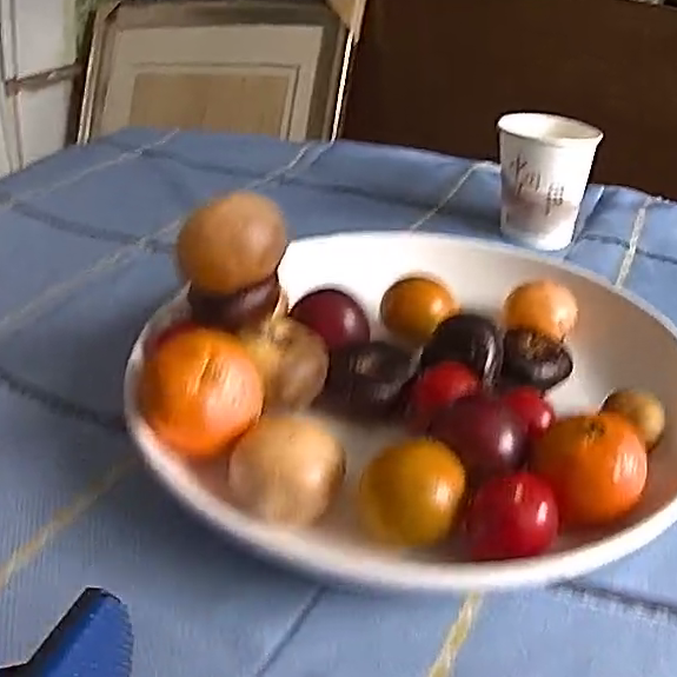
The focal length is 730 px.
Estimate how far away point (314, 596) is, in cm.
24.6
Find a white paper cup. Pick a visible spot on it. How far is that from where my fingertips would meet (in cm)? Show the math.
Where the fingertips would meet: at (430, 589), depth ≈ 12.9 cm
White paper cup: at (546, 152), depth ≈ 46.8 cm
Forward = object depth - fingertip depth = 46.8 - 12.9 = 33.9 cm
Right of the fingertips ≈ 8.2 cm
Down from the fingertips ≈ -19.7 cm
Total distance = √(forward² + right² + down²) = √(33.9² + 8.2² + (-19.7)²) = 40.1 cm
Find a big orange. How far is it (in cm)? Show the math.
Pixel: (199, 386)
Edges: (163, 339), (234, 440)
Size in the image = √((234 - 163)² + (440 - 339)²) = 123 px
Actual size ≈ 4.7 cm
Distance = focal length · actual size / size in the image = 730 · 4.7 / 123 = 27.9 cm
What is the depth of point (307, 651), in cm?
22.6
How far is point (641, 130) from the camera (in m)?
1.206
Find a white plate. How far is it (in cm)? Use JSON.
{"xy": [625, 344], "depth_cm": 36.3}
